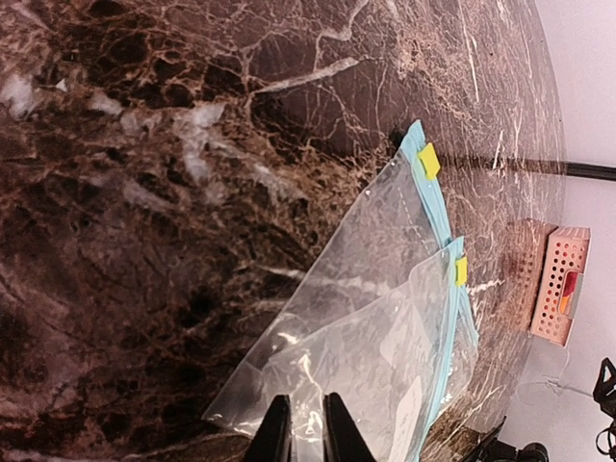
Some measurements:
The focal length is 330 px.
> Taking 200 millimeters as the threshold, is point (198, 427) beyond it from the camera? Return a boolean.
false
> How far does the camera sit from point (91, 315)? Answer in a sentence.
The camera sees point (91, 315) at a depth of 62 millimeters.
> what is the distance from camera to point (218, 373) minus the distance to point (112, 406)
Answer in a sentence.
Point (218, 373) sits deeper in the scene than point (112, 406), by 20 millimeters.
> i need the depth for point (454, 397)
Answer in a sentence.
The camera sees point (454, 397) at a depth of 237 millimeters.
